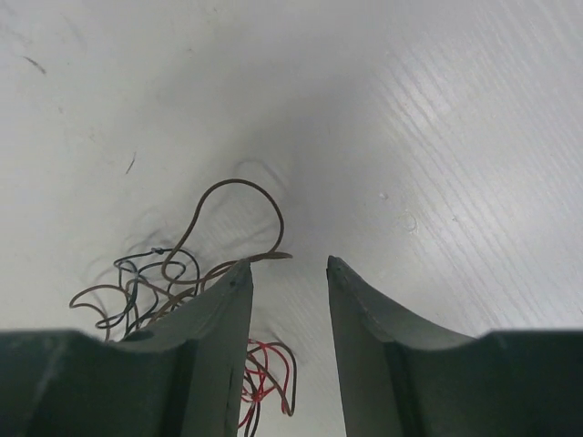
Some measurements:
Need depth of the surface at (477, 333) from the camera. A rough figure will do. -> about 19 centimeters
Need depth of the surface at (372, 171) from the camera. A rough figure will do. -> about 17 centimeters
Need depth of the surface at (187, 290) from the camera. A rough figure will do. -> about 21 centimeters
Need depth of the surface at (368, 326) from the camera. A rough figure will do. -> about 8 centimeters
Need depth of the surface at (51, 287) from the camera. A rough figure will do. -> about 23 centimeters
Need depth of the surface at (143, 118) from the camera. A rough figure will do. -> about 18 centimeters
